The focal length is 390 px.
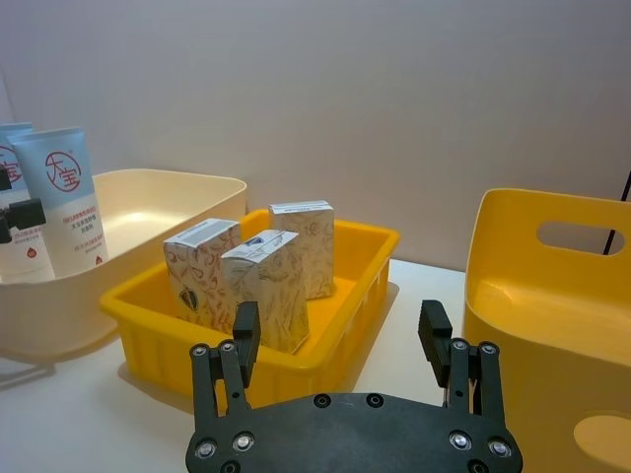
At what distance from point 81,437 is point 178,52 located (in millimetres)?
491

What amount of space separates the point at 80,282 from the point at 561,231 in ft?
1.60

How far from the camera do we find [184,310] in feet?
1.08

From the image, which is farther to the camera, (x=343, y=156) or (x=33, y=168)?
(x=343, y=156)

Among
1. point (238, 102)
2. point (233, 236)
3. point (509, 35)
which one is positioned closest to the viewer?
point (233, 236)

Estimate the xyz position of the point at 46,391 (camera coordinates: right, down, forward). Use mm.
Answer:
(-208, 120, 296)

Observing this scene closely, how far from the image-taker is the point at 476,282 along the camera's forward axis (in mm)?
447

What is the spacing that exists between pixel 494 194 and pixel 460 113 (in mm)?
99

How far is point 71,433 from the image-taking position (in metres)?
0.26

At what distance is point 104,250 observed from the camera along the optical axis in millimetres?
410

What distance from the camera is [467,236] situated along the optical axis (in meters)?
0.48

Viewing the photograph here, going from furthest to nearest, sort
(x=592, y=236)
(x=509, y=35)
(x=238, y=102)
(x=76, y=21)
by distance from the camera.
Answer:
(x=76, y=21)
(x=238, y=102)
(x=592, y=236)
(x=509, y=35)

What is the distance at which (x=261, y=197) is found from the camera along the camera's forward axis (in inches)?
22.89

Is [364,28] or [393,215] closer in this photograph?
[364,28]

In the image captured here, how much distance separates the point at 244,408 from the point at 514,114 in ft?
1.36

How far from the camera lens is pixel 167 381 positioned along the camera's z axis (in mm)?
293

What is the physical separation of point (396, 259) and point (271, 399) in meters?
0.32

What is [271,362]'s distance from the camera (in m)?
0.23

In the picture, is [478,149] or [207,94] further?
[207,94]

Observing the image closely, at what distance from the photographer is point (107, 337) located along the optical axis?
35.0 cm

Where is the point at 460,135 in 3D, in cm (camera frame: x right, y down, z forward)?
(16.4, -11.6, 44.2)

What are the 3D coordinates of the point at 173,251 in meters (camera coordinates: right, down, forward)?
(-0.115, 0.012, 0.309)

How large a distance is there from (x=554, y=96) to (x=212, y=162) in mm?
452
